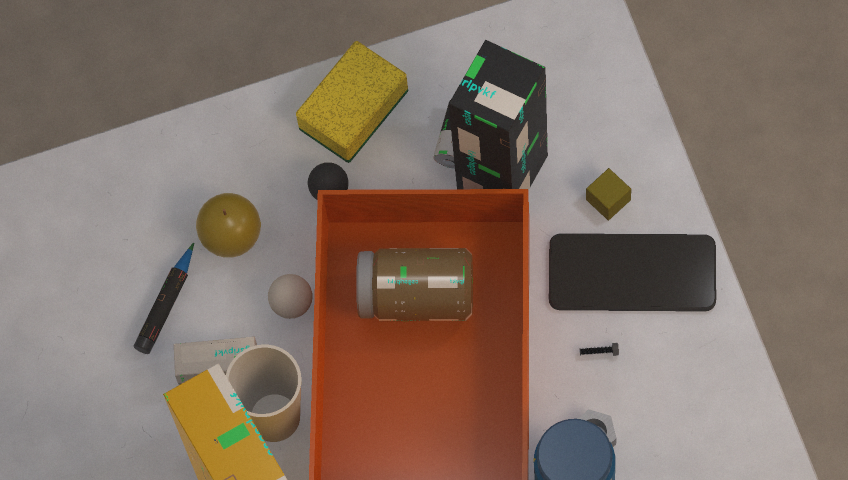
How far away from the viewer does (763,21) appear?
142.82 inches

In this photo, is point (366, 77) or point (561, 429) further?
point (366, 77)

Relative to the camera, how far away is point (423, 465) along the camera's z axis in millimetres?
2796

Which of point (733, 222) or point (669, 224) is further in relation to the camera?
point (733, 222)

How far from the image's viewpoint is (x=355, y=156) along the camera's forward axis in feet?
9.576

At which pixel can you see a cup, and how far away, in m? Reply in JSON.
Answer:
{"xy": [268, 389], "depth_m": 2.817}

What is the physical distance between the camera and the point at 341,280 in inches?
112.92

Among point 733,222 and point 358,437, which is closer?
point 358,437

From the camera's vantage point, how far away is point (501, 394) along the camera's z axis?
2.818 metres

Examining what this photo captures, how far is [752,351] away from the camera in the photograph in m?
2.824

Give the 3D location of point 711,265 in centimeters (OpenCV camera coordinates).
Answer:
(27.6, 2.4, 285.0)

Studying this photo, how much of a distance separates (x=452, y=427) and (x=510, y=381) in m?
0.071

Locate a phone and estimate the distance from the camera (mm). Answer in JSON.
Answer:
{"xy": [632, 272], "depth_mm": 2851}

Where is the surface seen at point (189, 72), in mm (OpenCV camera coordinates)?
(-287, -205, 3640)

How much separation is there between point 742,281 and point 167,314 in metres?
0.900

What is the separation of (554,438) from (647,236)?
28.1 cm

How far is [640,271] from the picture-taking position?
112.24 inches

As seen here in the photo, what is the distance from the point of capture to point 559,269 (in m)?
2.856

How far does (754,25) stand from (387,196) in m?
0.938
